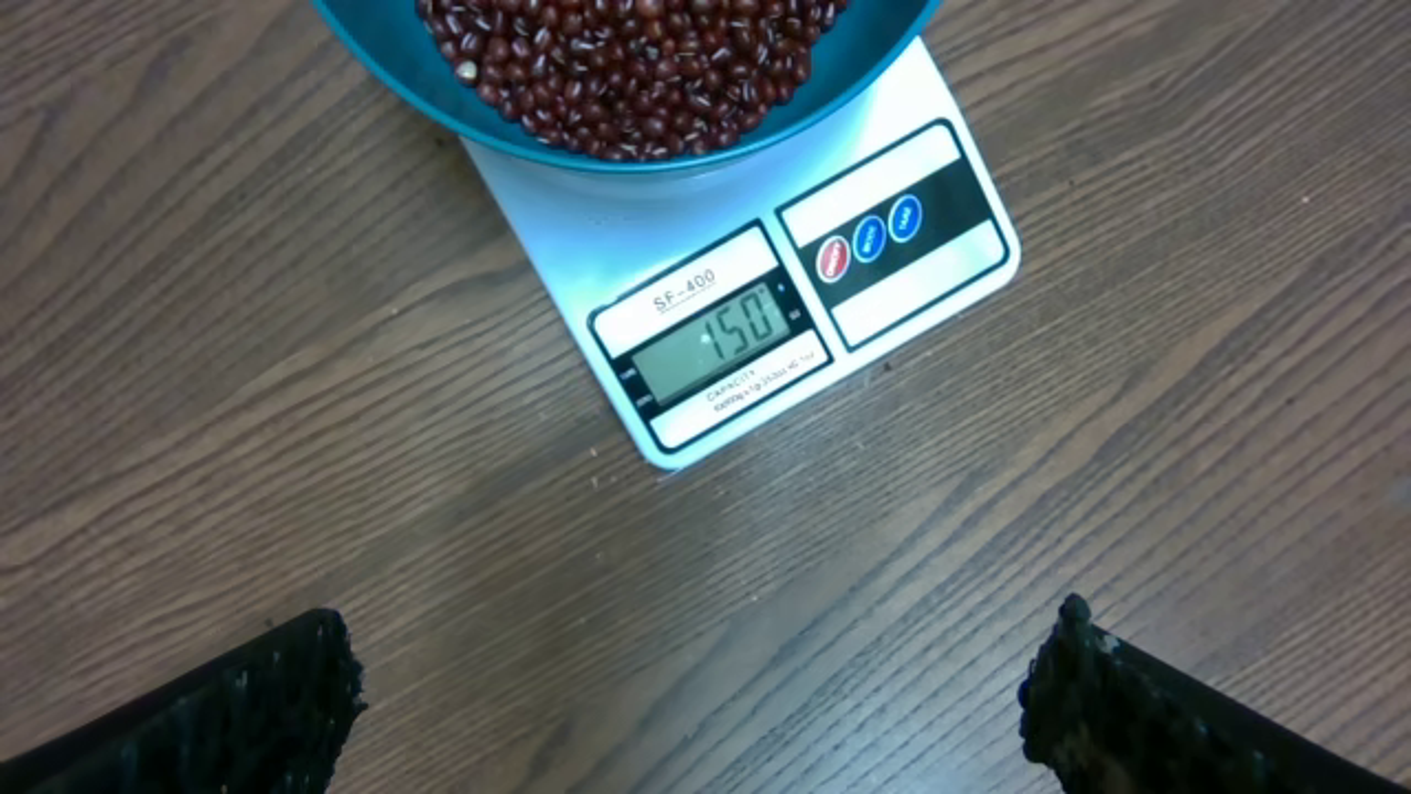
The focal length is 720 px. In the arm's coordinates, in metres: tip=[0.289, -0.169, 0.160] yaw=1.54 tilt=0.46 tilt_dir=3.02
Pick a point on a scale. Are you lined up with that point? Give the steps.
Scale: at (746, 274)
Spot straight below the gripper: (685, 495)
Offset right in the picture ≈ 0.019 m
Offset up in the picture ≈ 0.077 m
Picture right, in the arm's axes = (cos(yaw), sin(yaw)) = (cos(1.54), sin(1.54)) = (0.031, 1.000)
Picture up, in the arm's axes = (-sin(yaw), cos(yaw)) = (-1.000, 0.031)
Move = offset right * picture right + offset up * picture up = 0.019 * (0.031, 1.000) + 0.077 * (-1.000, 0.031) = (-0.076, 0.021) m
Target = tip + move = (0.289, -0.169) + (-0.076, 0.021) = (0.213, -0.148) m
Distance to move = sqrt((-0.076)^2 + 0.021^2) = 0.079 m
Lined up (within 0.02 m)? 0.079 >= 0.02, so no
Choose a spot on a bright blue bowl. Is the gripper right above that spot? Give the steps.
Bright blue bowl: at (841, 54)
Spot straight below the gripper: (685, 495)
Offset right in the picture ≈ 0.042 m
Offset up in the picture ≈ 0.133 m
Picture right, in the arm's axes = (cos(yaw), sin(yaw)) = (cos(1.54), sin(1.54)) = (0.031, 1.000)
Picture up, in the arm's axes = (-sin(yaw), cos(yaw)) = (-1.000, 0.031)
Move = offset right * picture right + offset up * picture up = 0.042 * (0.031, 1.000) + 0.133 * (-1.000, 0.031) = (-0.132, 0.046) m
Target = tip + move = (0.289, -0.169) + (-0.132, 0.046) = (0.157, -0.123) m
Distance to move = sqrt((-0.132)^2 + 0.046^2) = 0.140 m
Lined up (within 0.02 m)? 0.140 >= 0.02, so no
